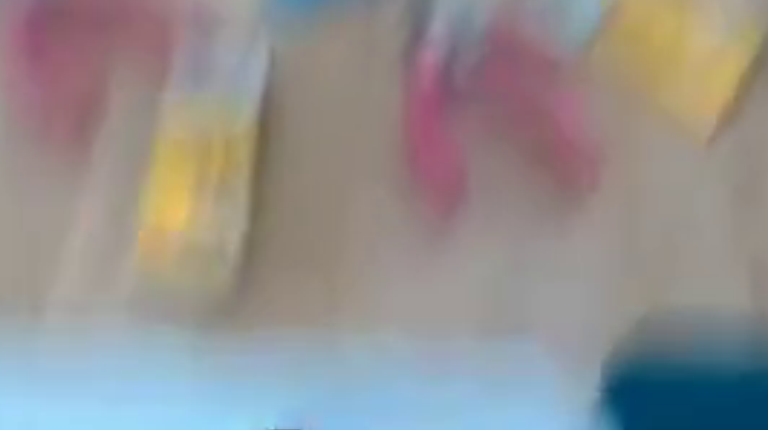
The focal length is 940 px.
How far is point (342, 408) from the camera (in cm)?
20.6
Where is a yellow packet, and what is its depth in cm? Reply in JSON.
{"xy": [677, 44], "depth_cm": 37.8}
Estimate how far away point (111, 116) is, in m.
0.34
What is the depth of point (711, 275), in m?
0.33
